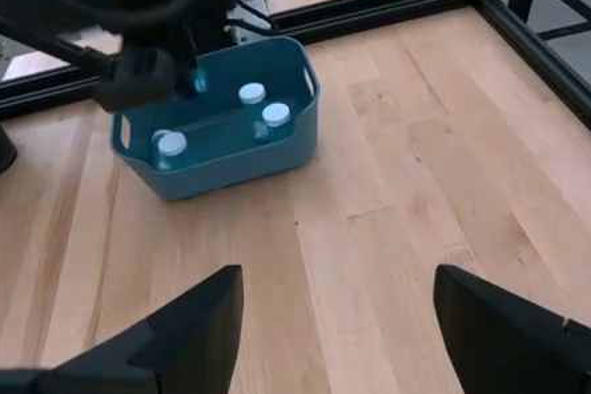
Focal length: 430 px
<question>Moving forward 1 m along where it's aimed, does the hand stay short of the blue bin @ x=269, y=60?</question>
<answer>No.</answer>
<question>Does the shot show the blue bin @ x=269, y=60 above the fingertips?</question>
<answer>Yes.</answer>
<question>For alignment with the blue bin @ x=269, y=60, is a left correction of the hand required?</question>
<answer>Yes.</answer>
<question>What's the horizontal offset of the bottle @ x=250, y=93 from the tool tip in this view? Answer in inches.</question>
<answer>About 2.3 in to the left, I think.</answer>
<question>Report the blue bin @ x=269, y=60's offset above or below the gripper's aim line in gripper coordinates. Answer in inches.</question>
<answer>Go 1.6 in up.</answer>
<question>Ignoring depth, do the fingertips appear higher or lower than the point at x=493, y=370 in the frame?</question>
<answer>The fingertips are higher in the frame.</answer>
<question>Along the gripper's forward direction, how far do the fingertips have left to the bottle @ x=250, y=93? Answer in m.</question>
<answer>The bottle @ x=250, y=93: 0.357 m.</answer>
